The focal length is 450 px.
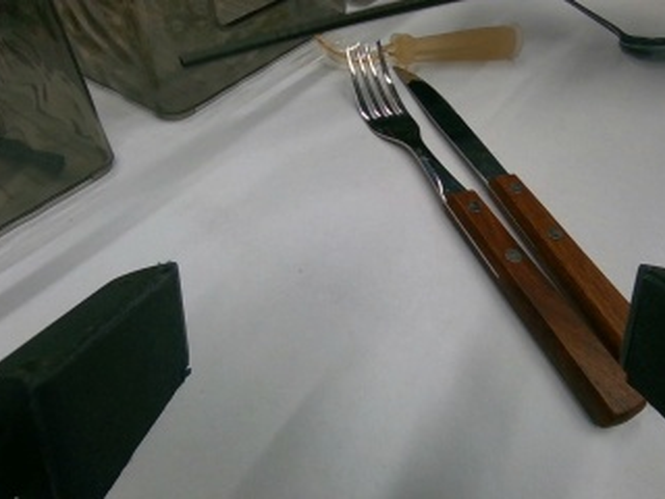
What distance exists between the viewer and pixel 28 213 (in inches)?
6.72

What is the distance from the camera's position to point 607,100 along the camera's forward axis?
249mm

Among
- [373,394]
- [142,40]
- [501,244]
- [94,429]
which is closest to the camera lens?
[94,429]

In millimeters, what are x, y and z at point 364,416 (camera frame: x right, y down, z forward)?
(9, 48, 129)

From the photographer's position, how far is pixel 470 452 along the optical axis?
124 mm

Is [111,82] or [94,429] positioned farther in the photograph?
[111,82]

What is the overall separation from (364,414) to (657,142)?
8.50 inches

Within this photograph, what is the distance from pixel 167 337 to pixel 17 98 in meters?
0.12

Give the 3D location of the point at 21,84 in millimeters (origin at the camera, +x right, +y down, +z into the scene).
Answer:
(-98, -52, 148)

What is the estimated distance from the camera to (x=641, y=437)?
128mm

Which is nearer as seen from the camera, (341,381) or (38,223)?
(341,381)

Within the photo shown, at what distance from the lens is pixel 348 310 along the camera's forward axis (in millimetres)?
152

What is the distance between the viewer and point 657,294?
0.07 meters

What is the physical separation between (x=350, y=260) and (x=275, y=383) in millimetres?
52

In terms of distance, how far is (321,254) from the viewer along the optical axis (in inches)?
6.57

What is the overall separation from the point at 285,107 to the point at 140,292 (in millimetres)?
170

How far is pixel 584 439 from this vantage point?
12.7 cm
